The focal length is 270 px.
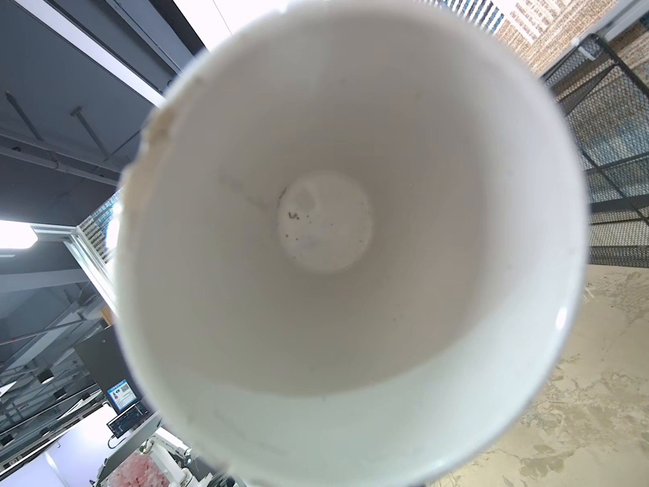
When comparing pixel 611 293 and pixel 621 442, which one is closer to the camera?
pixel 621 442

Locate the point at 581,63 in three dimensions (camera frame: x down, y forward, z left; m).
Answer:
(-0.248, 0.371, -0.378)

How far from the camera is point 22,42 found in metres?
1.999

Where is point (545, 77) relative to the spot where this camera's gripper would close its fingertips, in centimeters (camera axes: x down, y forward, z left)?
(-30.5, 32.7, -35.9)

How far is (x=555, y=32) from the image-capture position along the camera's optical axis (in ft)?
1.299

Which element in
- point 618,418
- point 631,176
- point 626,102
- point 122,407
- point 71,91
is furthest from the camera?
point 71,91

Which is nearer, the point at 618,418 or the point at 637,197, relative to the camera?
the point at 618,418

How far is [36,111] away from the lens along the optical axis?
2.353 meters

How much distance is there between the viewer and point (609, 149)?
437 mm

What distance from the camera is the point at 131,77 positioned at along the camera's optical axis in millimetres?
1795

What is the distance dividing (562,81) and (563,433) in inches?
19.69

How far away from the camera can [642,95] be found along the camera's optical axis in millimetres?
357

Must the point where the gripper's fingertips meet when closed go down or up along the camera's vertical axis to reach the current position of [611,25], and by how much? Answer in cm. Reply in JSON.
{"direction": "up", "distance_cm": 31.8}

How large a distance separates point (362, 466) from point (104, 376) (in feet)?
3.494

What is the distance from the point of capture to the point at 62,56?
2.201 meters

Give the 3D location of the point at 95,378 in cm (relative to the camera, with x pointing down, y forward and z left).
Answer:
(36.3, 84.0, 65.3)

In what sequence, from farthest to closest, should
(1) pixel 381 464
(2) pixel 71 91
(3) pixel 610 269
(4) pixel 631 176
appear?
(2) pixel 71 91 > (3) pixel 610 269 > (4) pixel 631 176 > (1) pixel 381 464

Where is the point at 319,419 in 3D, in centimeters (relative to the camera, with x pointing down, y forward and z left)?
(4.2, 7.2, 0.1)

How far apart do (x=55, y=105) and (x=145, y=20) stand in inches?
40.85

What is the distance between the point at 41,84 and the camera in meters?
2.252

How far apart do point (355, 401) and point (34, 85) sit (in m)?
3.275

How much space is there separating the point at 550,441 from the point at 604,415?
0.077 metres

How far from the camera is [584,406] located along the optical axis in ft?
1.216

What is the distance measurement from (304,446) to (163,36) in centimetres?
308.2

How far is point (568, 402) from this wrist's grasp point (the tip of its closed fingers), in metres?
0.503

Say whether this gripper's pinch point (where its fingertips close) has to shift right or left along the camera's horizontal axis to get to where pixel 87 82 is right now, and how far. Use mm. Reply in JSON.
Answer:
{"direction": "left", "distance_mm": 1999}

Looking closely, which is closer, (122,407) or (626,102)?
(626,102)
